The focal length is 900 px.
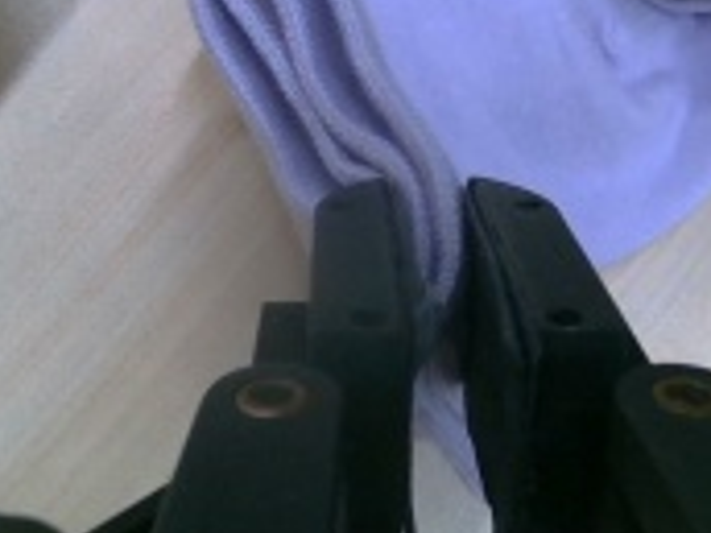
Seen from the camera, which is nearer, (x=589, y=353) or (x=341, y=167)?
(x=589, y=353)

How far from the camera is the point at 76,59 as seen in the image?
166 mm

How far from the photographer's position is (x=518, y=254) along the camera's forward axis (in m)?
0.092

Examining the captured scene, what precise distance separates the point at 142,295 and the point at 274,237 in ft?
0.091

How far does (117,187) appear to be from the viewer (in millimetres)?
168

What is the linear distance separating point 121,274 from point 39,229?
0.017 meters

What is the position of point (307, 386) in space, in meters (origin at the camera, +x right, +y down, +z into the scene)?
(-0.004, 0.009, 0.072)

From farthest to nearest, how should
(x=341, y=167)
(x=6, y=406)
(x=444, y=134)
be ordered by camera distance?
(x=444, y=134) > (x=6, y=406) > (x=341, y=167)

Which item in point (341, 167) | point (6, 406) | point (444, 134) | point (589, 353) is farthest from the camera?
point (444, 134)

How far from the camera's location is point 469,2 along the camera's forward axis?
0.184 metres

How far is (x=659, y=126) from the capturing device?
19.5 cm

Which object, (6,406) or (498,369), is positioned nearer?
(498,369)

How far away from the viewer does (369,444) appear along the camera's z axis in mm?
79

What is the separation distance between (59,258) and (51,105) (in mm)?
29

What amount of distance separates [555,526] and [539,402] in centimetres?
1.2

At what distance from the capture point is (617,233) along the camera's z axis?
193 millimetres

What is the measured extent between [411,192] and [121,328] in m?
0.076

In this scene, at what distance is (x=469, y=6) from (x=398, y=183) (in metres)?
0.082

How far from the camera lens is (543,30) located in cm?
18.8

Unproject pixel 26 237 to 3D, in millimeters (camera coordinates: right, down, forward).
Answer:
(-60, -5, 163)

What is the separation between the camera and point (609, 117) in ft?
0.628

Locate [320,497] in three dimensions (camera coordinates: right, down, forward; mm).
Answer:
(-2, 15, 61)
